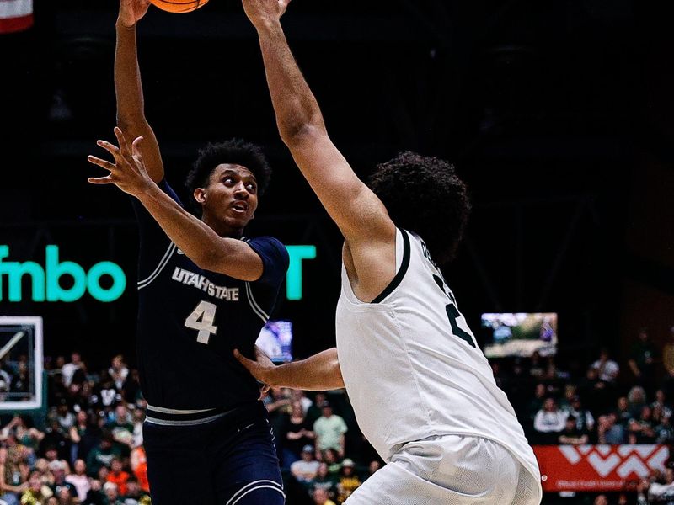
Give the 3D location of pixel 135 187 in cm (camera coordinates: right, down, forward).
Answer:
(-69, -22, 331)

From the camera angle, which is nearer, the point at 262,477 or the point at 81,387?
the point at 262,477

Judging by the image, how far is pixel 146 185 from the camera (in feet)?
10.9

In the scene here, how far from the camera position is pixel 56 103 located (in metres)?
15.2

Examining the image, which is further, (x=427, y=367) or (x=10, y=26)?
(x=10, y=26)

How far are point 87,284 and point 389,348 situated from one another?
464 inches

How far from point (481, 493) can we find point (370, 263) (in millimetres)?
700

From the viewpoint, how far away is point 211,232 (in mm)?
3539

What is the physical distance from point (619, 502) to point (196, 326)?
9.74 metres

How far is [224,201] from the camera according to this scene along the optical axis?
4.09 metres

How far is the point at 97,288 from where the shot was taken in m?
13.9

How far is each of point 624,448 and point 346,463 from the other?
363cm

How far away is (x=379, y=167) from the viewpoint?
308 cm

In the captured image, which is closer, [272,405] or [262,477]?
[262,477]

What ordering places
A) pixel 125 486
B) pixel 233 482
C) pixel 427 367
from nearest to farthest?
pixel 427 367 → pixel 233 482 → pixel 125 486

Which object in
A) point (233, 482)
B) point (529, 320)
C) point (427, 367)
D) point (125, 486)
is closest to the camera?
point (427, 367)

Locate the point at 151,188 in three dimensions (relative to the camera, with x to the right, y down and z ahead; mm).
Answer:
(-643, -223, 3334)

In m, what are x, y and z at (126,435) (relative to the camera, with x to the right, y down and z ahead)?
(-2.58, 2.25, 11.84)

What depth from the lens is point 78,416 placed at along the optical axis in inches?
479

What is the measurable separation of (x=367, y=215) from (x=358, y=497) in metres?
0.77

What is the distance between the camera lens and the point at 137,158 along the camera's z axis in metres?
3.36

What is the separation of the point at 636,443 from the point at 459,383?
10.7 meters

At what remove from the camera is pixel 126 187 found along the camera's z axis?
3.32 m
